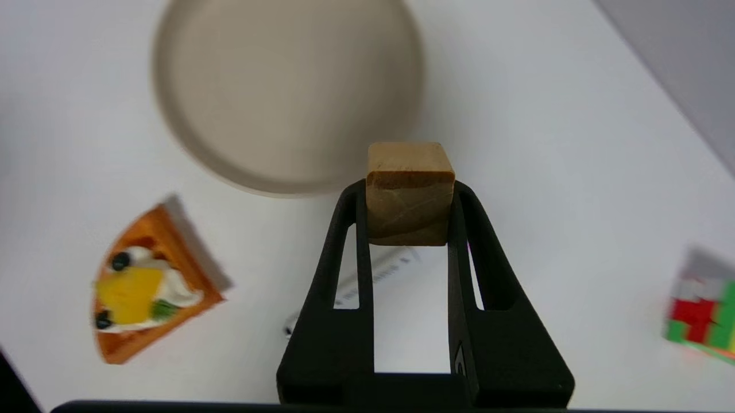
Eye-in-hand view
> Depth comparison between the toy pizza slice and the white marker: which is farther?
the white marker
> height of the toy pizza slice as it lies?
about 58 mm
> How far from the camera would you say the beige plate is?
about 324 mm
